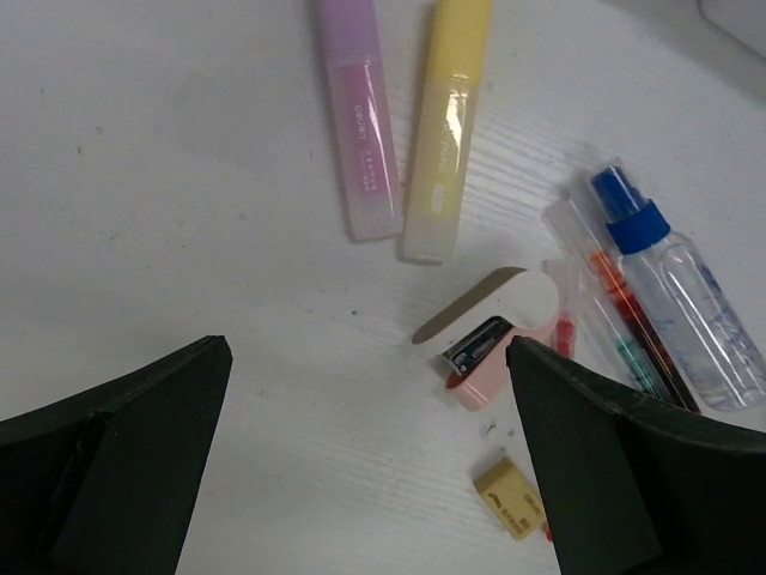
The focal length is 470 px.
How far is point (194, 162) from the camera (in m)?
0.203
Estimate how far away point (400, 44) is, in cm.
20.9
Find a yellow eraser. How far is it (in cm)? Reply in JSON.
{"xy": [504, 488], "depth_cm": 22.0}
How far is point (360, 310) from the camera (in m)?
0.217
